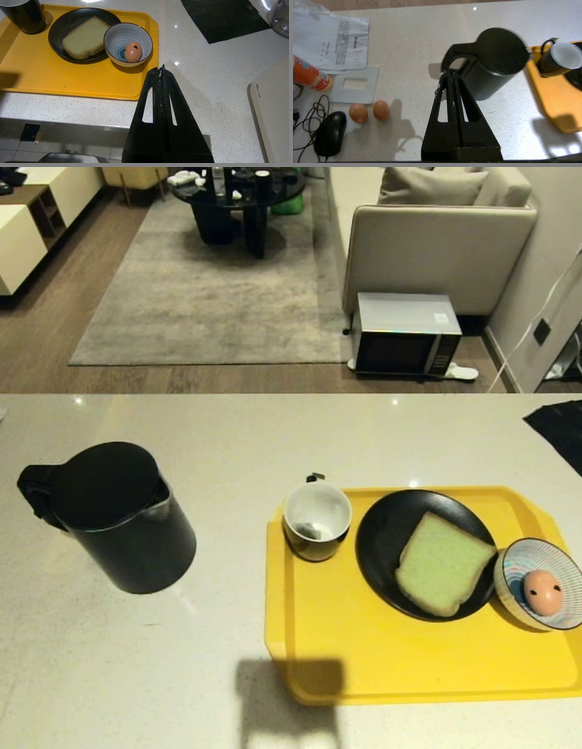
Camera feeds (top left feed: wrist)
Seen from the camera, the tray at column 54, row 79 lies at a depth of 0.373 metres.
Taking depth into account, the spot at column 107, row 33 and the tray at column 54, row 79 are 0.158 metres apart.
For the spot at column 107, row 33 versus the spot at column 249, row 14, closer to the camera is the spot at column 107, row 33.
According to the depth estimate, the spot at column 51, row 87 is 0.362 metres from the camera.
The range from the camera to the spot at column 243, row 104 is 0.381 metres.
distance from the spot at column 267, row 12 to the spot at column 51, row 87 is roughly 0.703 metres
